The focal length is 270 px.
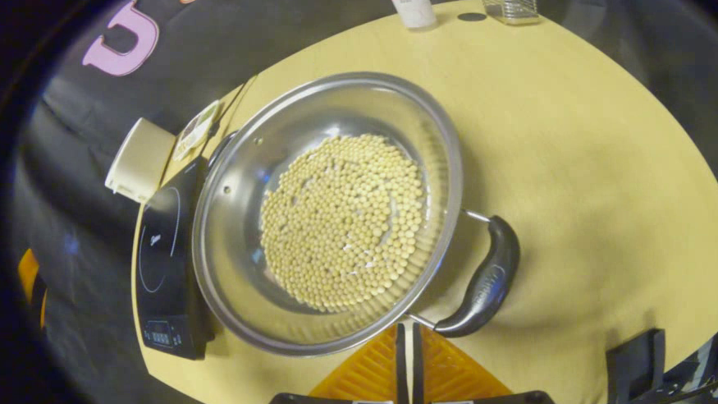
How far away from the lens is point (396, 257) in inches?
8.54

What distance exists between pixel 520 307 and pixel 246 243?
0.289 meters

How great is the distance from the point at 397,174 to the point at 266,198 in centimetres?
16.3

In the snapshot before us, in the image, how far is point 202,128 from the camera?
20.36 inches

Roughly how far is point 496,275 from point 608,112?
0.850 ft

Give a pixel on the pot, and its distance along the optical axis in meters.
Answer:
(328, 212), 0.265 meters

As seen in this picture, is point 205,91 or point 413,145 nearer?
point 413,145

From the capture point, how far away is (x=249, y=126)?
27.8 centimetres

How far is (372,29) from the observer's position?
17.19 inches

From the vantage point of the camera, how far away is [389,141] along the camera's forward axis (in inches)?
10.27

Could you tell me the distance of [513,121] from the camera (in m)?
0.227

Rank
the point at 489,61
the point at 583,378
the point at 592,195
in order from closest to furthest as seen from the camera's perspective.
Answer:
the point at 583,378 → the point at 592,195 → the point at 489,61

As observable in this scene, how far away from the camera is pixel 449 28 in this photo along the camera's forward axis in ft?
1.133

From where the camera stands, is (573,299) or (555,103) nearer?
(573,299)

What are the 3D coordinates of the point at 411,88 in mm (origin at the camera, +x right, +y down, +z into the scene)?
(40, -110, 201)

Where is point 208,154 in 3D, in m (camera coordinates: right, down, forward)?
(-0.317, -0.115, 0.474)

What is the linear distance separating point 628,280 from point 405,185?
0.229 meters

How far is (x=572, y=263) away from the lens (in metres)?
0.154
